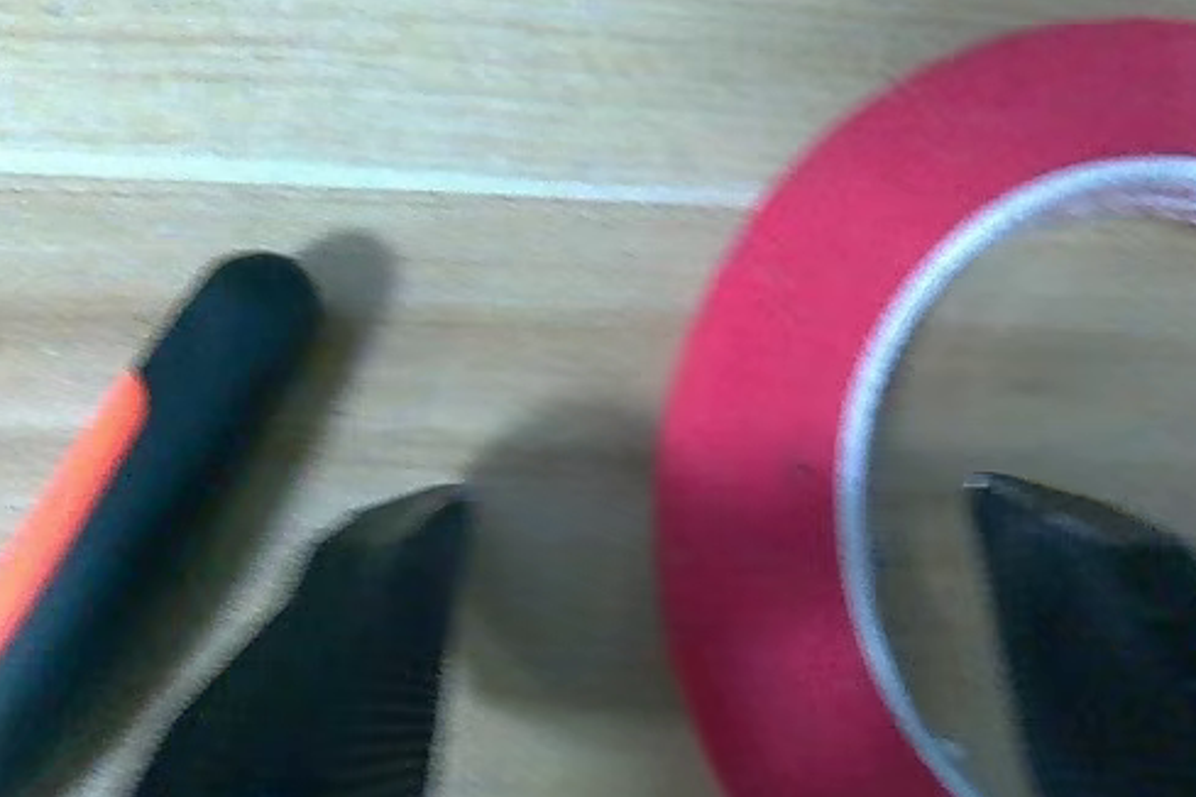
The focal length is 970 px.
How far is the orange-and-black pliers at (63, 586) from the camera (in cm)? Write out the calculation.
Actual span ~ 1.4 cm
Edges: (8, 546), (128, 634)
Span in the image = sqrt((128 - 8)**2 + (634 - 546)**2) = 149 px
Distance = focal length * actual span / span in the image = 970 * 1.4 / 149 = 9.1 cm
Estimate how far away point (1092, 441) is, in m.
0.116
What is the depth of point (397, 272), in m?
0.111
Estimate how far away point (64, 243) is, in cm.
10.8
